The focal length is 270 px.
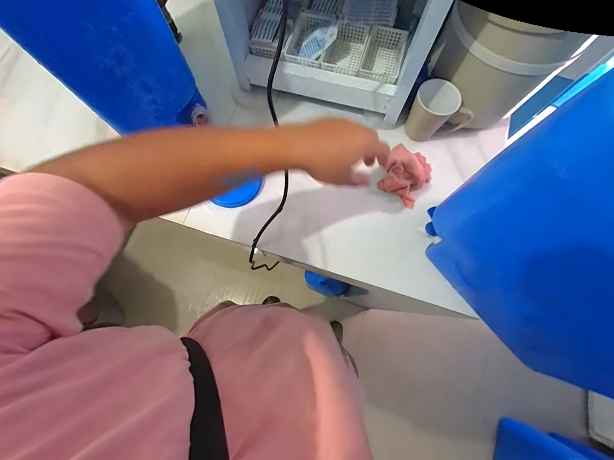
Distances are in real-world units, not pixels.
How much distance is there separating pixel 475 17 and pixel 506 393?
1.50m

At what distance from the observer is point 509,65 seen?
1.408 ft

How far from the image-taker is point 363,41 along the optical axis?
21.96 inches

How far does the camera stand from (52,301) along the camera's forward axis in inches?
7.32

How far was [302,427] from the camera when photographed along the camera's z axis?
0.24 meters

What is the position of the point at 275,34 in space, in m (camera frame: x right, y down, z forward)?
(-0.062, -0.389, 0.533)

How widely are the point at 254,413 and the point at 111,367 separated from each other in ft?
0.40

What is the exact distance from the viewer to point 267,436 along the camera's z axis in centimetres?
22.2

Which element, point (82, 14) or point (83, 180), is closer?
point (83, 180)

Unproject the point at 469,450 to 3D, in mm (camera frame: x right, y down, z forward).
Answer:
(783, 1063, 1291)

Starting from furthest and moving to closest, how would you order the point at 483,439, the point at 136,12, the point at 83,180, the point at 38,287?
the point at 483,439 → the point at 136,12 → the point at 83,180 → the point at 38,287

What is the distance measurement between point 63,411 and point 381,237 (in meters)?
0.49

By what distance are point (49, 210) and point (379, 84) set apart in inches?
21.17

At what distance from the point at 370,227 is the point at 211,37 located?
23.55 inches

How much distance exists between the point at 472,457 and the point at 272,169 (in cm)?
170.7

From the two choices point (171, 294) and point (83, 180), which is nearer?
point (83, 180)

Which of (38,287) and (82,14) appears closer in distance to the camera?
(38,287)

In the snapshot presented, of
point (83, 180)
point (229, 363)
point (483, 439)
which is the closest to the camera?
point (83, 180)

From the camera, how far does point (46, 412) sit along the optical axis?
14.8cm

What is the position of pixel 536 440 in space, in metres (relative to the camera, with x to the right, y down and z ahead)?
(0.858, 0.788, 1.001)

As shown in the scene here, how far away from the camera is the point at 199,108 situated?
0.54 m

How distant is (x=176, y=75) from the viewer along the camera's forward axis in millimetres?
440

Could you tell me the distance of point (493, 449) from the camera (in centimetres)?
118.6
